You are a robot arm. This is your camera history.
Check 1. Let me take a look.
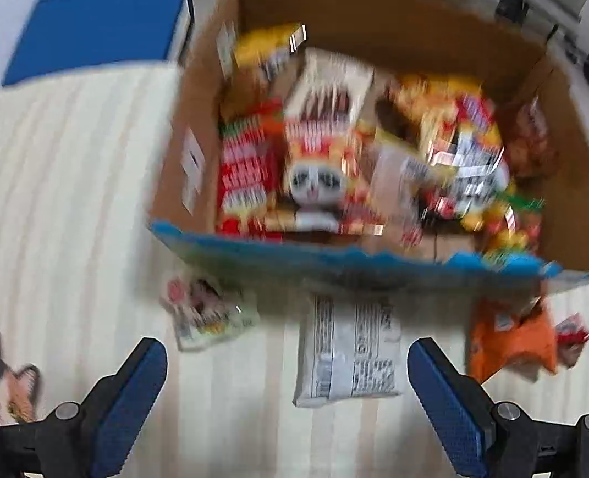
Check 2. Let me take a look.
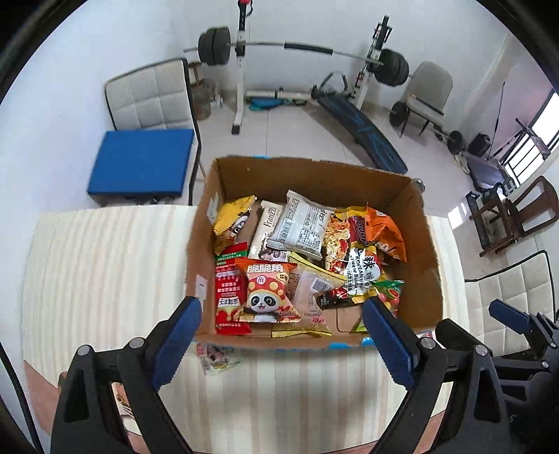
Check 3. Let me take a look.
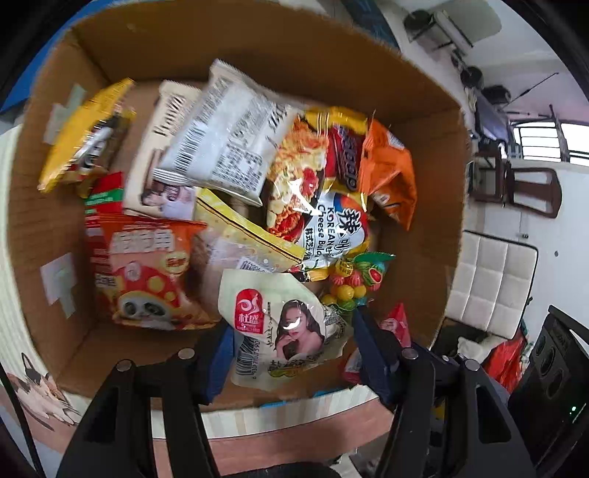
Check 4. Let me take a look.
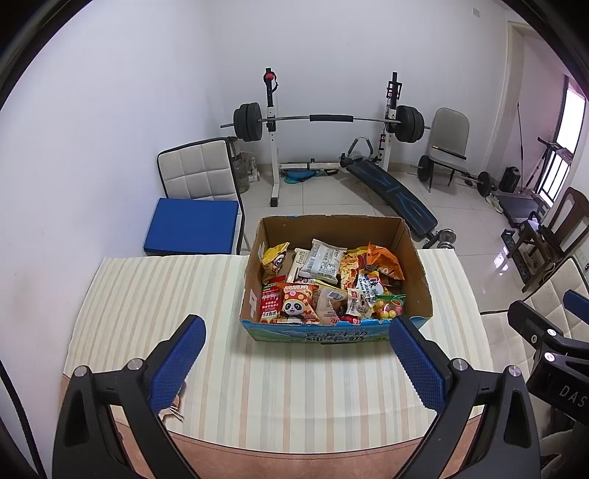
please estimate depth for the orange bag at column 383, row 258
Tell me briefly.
43.4 centimeters, roughly.
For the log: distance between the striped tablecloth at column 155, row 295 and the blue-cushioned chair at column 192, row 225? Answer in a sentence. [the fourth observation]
It comes to 48.8 centimeters.
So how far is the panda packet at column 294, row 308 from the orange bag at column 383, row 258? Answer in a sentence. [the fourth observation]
My estimate is 20.2 centimeters.
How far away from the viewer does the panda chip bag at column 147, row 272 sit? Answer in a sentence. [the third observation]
The camera is 11.6 centimeters from the panda chip bag at column 147, row 272.
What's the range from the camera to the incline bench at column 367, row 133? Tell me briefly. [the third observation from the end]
Depth: 130.2 centimeters.
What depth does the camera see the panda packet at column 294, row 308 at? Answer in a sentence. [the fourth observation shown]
It's 39.0 centimeters away.
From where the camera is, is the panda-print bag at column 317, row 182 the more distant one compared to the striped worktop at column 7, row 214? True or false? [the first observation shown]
false
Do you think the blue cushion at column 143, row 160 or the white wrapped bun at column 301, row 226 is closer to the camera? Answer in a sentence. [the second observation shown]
The closer one is the white wrapped bun.
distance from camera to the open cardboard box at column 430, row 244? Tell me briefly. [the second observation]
25.9 centimeters, roughly.
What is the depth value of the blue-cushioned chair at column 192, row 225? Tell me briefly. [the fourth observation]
91.5 centimeters, roughly.
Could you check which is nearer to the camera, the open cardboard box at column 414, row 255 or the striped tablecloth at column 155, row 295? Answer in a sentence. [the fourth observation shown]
I'd say the open cardboard box.
